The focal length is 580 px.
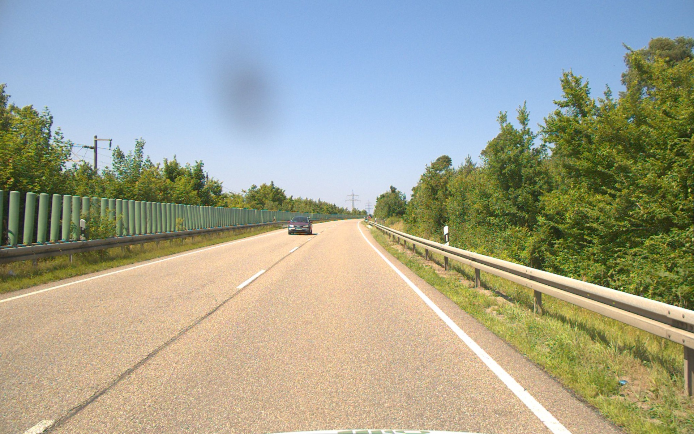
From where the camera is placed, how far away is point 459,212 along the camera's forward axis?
31.0 meters

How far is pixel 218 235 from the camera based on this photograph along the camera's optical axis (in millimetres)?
36109

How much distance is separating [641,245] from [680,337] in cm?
778

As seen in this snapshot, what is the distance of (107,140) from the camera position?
55.9m

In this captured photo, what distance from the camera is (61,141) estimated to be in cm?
2263

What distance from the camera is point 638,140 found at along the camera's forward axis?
42.3 ft

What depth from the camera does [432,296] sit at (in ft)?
36.6

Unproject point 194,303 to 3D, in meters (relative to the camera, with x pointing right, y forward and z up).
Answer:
(-2.71, 9.97, -1.47)

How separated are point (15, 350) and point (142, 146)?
95.6 ft

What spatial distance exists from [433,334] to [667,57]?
1018 centimetres

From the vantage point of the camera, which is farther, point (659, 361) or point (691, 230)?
point (691, 230)

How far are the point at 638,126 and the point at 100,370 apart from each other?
11684mm

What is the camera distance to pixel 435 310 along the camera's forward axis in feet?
31.2

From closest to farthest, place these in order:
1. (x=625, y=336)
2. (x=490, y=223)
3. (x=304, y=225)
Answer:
(x=625, y=336) < (x=490, y=223) < (x=304, y=225)

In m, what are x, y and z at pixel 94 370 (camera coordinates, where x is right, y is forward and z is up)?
(-2.53, 5.72, -1.47)

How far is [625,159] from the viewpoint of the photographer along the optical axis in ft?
41.0

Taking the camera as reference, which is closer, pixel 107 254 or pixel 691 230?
pixel 691 230

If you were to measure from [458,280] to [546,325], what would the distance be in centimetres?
561

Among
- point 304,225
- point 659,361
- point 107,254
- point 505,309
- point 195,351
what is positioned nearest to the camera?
point 659,361

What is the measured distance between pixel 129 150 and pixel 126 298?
77.0 ft

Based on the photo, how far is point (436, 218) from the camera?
42192 millimetres

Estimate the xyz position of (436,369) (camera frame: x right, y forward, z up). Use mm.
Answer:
(848, 5899, -1499)
